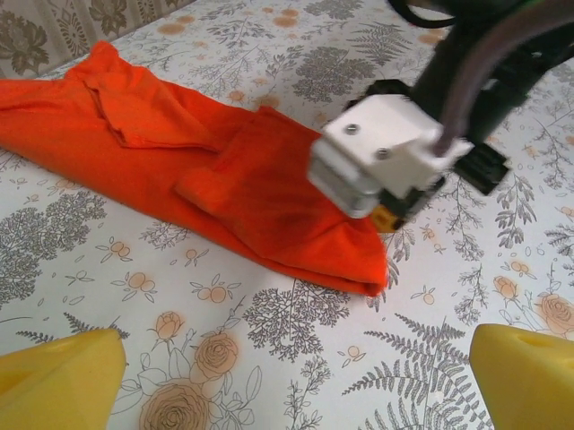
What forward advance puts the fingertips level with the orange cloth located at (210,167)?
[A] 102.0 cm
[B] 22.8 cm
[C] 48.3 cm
[B]
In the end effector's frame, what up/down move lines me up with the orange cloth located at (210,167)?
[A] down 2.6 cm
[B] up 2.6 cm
[A]
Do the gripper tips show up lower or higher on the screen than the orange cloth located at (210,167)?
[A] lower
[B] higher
[A]
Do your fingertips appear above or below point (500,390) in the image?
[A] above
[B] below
[A]
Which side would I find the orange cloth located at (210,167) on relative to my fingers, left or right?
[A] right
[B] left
[B]
